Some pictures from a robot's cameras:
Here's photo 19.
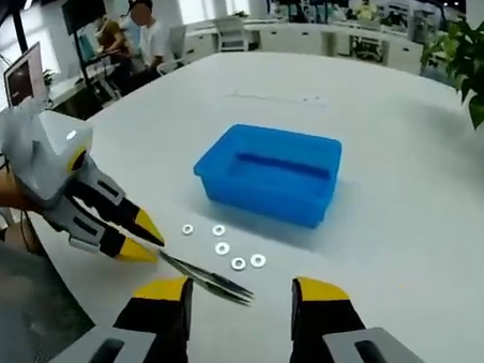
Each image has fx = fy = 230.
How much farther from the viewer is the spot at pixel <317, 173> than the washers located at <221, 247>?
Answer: approximately 6.6 cm
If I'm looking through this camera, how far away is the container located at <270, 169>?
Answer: approximately 34.2 cm
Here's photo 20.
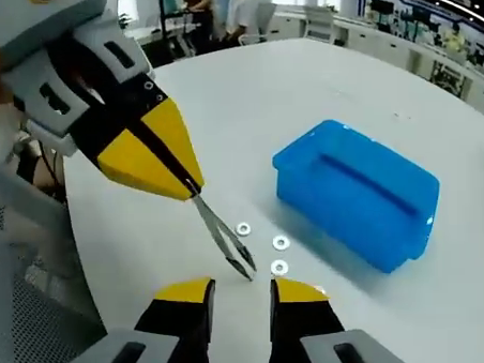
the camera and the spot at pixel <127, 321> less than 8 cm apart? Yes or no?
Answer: no
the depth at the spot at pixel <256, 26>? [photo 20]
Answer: approximately 172.1 cm
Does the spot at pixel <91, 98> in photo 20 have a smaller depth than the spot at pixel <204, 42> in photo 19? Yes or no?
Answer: yes
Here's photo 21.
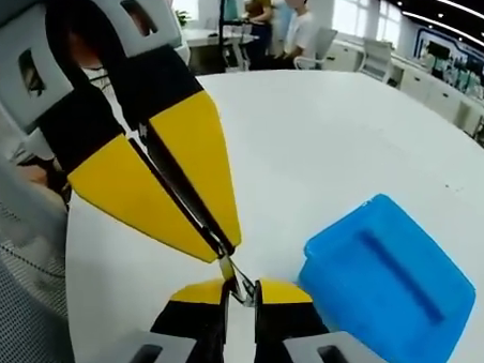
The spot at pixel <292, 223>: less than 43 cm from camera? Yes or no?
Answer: yes
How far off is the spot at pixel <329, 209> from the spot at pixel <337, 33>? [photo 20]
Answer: approximately 291.7 cm
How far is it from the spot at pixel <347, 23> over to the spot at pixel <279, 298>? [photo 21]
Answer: approximately 528.4 cm
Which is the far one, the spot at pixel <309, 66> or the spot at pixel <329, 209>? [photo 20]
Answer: the spot at pixel <309, 66>
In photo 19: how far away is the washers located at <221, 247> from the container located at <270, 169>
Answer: approximately 14.6 cm
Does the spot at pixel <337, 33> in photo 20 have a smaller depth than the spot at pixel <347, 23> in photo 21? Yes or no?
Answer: yes
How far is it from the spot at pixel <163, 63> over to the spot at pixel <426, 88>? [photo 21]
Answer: approximately 266.9 cm
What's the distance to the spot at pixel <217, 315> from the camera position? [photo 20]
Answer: approximately 16.7 cm
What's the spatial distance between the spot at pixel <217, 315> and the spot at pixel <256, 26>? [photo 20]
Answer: approximately 218.9 cm
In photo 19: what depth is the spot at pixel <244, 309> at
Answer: approximately 19.9 cm
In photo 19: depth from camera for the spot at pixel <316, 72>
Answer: approximately 69.5 cm
